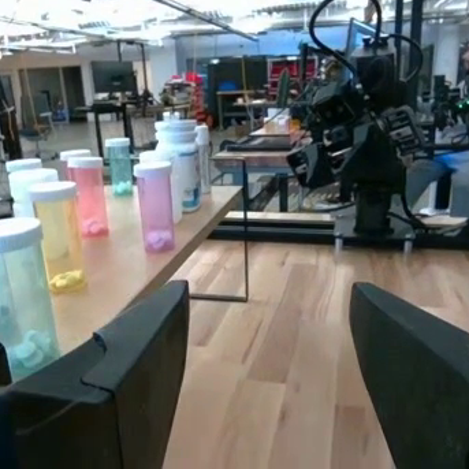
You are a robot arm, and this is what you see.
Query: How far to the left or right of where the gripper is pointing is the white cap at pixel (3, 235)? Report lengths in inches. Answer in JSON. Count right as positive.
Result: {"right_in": -3.8}
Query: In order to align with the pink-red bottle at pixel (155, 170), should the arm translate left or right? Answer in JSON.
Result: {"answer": "left"}
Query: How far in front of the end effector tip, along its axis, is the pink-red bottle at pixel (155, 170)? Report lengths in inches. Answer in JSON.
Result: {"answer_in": 7.8}
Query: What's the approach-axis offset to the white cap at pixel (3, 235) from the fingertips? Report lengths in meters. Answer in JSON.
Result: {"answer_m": 0.054}
